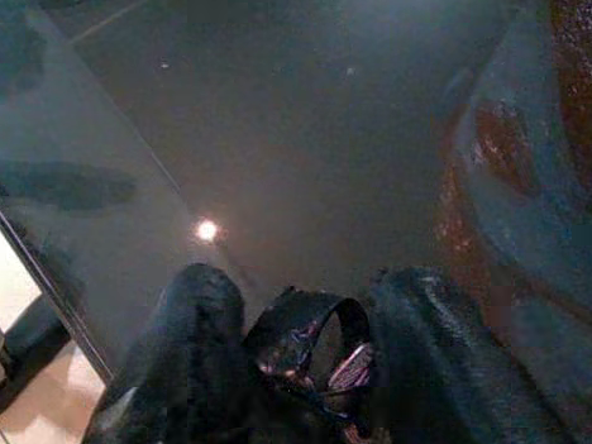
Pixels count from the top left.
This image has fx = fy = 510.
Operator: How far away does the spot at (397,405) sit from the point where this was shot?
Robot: 8.2 cm
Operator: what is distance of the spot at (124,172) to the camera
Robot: 14.5 cm
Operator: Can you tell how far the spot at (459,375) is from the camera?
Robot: 6.8 cm
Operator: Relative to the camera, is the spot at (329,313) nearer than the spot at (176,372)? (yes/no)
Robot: no
